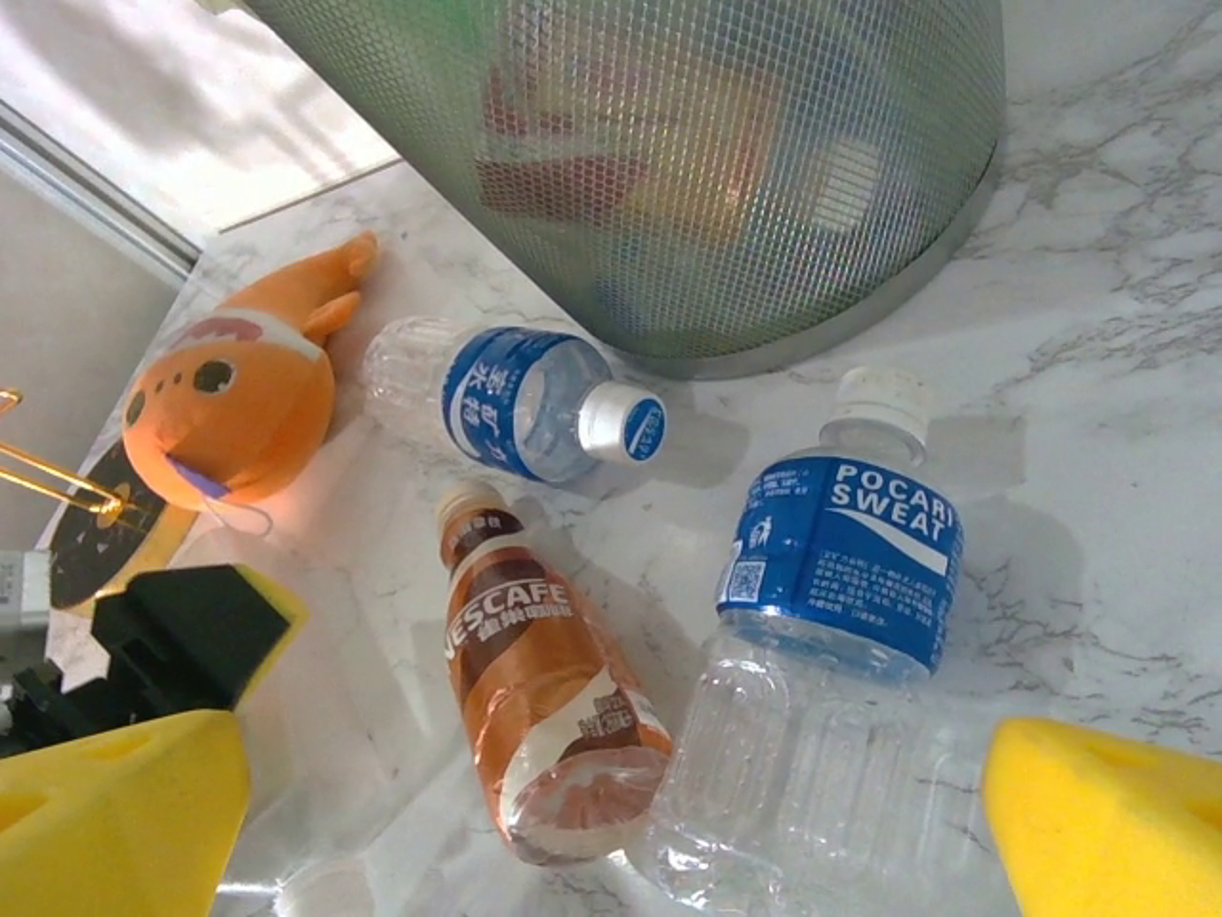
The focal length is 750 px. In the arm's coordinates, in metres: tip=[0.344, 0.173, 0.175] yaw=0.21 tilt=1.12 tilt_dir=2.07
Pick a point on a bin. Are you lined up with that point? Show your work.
Bin: at (726, 172)
Where the gripper would land if it went straight down: (863, 864)
Error right in the picture ~ 0.009 m (measured parallel to the ground, though from here the point appears left of the landing spot)
Error up in the picture ~ 0.180 m
Picture right, in the arm's axes = (cos(yaw), sin(yaw)) = (cos(0.21), sin(0.21)) = (0.978, 0.208)
Picture up, in the arm's axes = (-sin(yaw), cos(yaw)) = (-0.208, 0.978)
Move = error right * picture right + error up * picture up = 0.009 * (0.978, 0.208) + 0.180 * (-0.208, 0.978) = (-0.029, 0.178) m
New position = tip + move = (0.344, 0.173) + (-0.029, 0.178) = (0.315, 0.351) m
Distance to move = sqrt((-0.029)**2 + 0.178**2) = 0.180 m
Lined up (within 0.02 m)? 0.180 >= 0.02, so no
